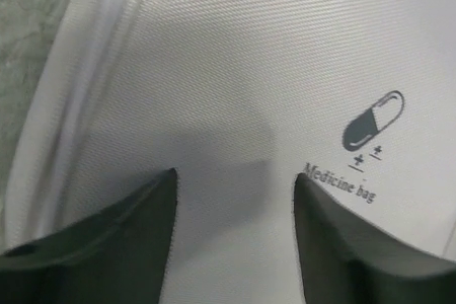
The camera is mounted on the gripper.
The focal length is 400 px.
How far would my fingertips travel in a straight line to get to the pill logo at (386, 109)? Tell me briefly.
3.4 inches.
